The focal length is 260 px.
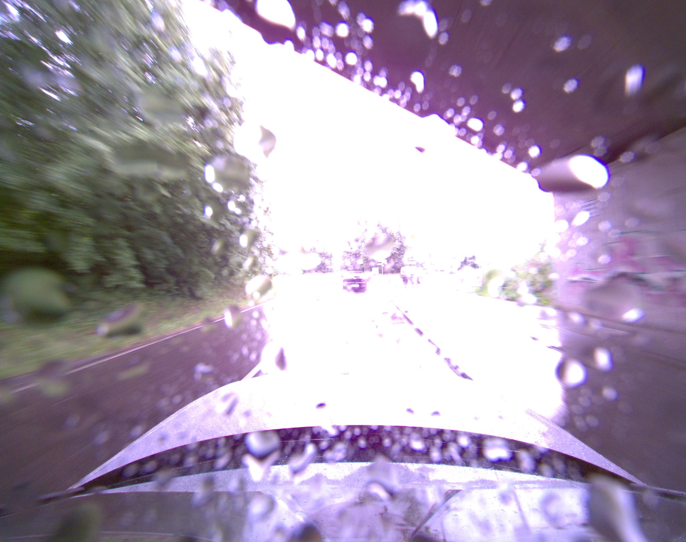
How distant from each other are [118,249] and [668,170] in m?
13.2

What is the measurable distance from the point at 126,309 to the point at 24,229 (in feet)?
11.5

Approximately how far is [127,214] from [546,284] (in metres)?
15.0

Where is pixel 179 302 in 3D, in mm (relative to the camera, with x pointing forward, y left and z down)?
(10881, 7118, 1393)

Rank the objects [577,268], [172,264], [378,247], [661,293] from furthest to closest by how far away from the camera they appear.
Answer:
[378,247]
[172,264]
[577,268]
[661,293]

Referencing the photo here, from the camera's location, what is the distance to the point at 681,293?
16.3ft

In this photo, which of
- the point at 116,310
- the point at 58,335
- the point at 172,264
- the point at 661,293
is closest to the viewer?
the point at 661,293

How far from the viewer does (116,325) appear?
760 cm

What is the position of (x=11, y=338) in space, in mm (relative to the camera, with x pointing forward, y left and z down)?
(5544, 7270, 1464)

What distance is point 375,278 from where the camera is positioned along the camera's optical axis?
36.6 metres

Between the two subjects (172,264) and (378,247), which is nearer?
(172,264)

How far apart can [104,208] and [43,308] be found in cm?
299

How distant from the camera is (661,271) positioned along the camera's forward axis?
5276mm

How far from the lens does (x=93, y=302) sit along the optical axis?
25.4 feet

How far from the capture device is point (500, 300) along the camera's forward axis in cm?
1092

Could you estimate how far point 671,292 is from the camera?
512cm

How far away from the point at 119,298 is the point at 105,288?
65 cm

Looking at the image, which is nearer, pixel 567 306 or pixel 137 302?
pixel 567 306

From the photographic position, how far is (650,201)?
542cm

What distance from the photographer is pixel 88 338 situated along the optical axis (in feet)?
21.7

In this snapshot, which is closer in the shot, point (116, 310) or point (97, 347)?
point (97, 347)

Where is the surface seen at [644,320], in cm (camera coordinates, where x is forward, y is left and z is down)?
(562, -650, 110)

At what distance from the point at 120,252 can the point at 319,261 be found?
5913 centimetres
